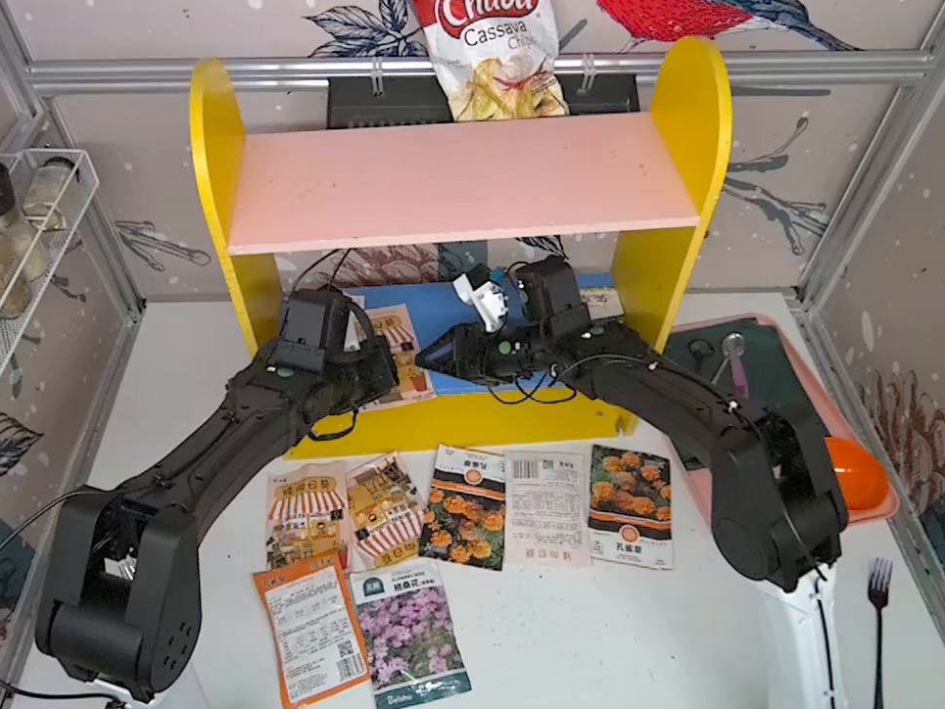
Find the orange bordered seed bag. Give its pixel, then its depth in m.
(318, 648), 0.852 m
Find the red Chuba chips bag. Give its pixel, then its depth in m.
(486, 7), 0.834 m
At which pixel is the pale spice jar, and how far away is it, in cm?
(49, 192), 87.2 cm
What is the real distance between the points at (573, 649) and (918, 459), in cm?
58.0
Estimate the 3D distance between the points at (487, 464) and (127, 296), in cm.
70.2
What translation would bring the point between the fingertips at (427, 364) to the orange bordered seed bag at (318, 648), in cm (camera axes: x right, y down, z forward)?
-12.9, 33.9, -7.6
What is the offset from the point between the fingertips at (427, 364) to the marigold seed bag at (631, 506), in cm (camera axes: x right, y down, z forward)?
27.8, 19.5, 4.5
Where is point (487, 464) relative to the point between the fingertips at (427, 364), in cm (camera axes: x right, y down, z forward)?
8.4, 14.3, 8.5
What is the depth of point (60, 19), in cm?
91.7
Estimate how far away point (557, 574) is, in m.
0.92
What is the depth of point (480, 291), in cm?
89.2
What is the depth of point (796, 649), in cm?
60.7
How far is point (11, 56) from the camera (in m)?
0.91
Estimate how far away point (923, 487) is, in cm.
100.3
